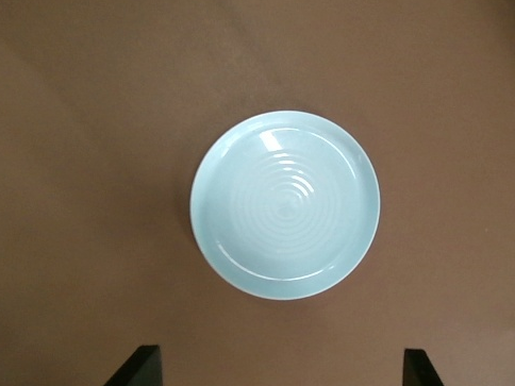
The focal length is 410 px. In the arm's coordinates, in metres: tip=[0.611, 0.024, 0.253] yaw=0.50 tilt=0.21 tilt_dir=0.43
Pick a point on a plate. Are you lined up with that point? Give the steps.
Plate: at (285, 191)
Going straight down, the gripper lands at: (247, 237)
Gap right in the picture ≈ 0.039 m
Gap up in the picture ≈ 0.044 m
Picture right, in the arm's axes = (cos(yaw), sin(yaw)) = (cos(0.50), sin(0.50)) = (0.878, 0.479)
Picture up, in the arm's axes = (-sin(yaw), cos(yaw)) = (-0.479, 0.878)
Move = gap right · picture right + gap up · picture up = 0.039 · (0.878, 0.479) + 0.044 · (-0.479, 0.878) = (0.013, 0.057) m
Goal = tip + move = (0.611, 0.024) + (0.013, 0.057) = (0.624, 0.081) m
Length of the move = √(0.013² + 0.057²) = 0.058 m
Lined up (within 0.02 m)? 0.058 ≥ 0.02, so no
